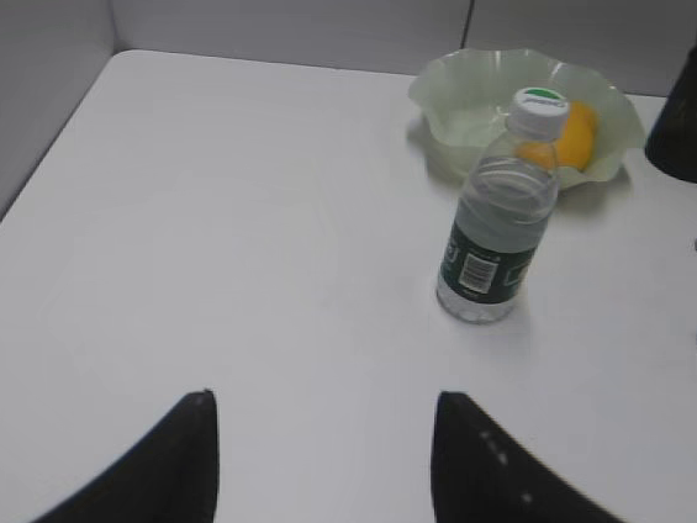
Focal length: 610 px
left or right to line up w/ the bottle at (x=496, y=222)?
Right, that's it.

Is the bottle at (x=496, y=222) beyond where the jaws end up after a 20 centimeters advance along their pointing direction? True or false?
true

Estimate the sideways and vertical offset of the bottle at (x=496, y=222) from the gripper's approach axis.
It's 11.4 centimeters right and 3.6 centimeters down.

